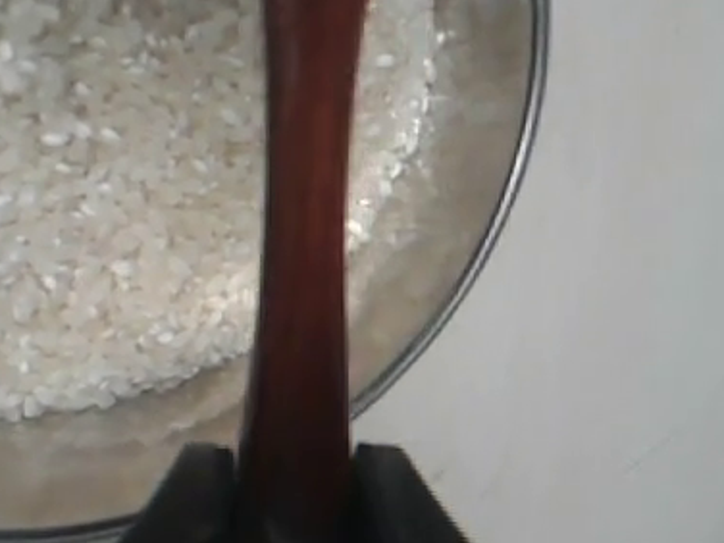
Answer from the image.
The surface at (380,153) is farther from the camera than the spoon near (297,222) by 8.8 cm.
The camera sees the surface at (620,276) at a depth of 30.4 cm.
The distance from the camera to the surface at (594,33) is 24.8 cm.
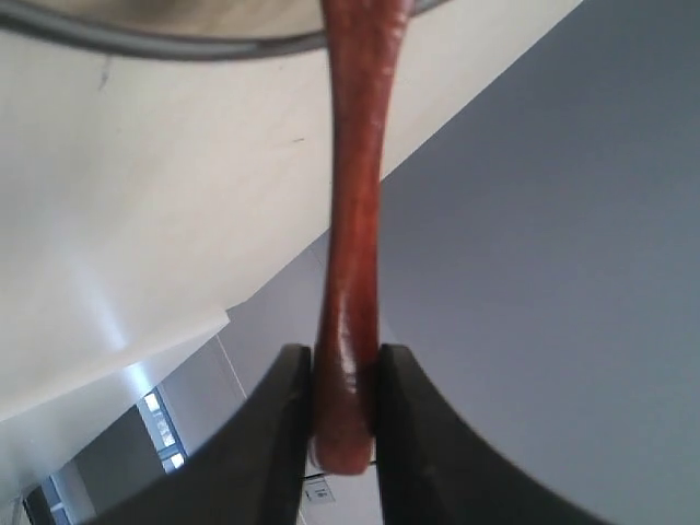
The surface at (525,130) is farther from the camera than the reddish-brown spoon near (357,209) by 54.2 cm.
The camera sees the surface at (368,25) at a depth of 8.0 cm.
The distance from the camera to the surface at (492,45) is 33.9 cm.
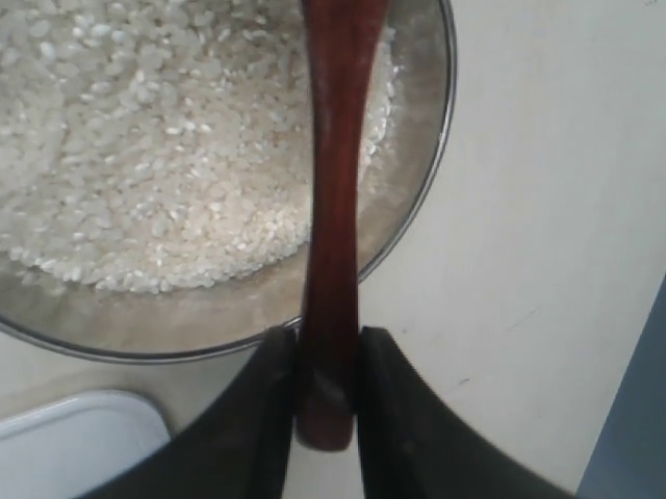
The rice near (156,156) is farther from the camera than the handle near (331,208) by 6.1 cm.
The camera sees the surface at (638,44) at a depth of 26.2 cm.
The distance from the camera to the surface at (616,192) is 31.6 cm.
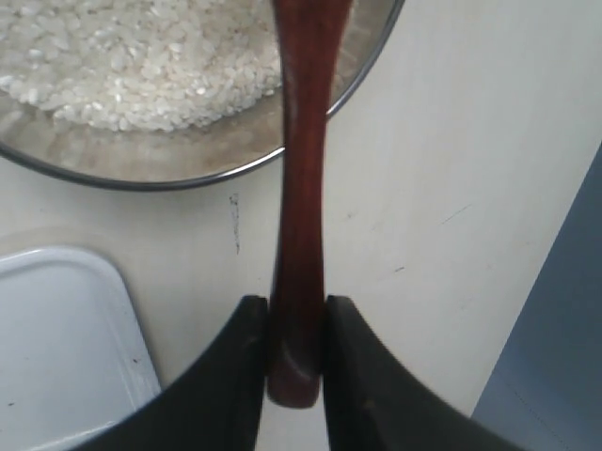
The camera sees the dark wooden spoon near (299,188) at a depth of 9.4 cm.
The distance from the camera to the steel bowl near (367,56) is 15.3 cm.
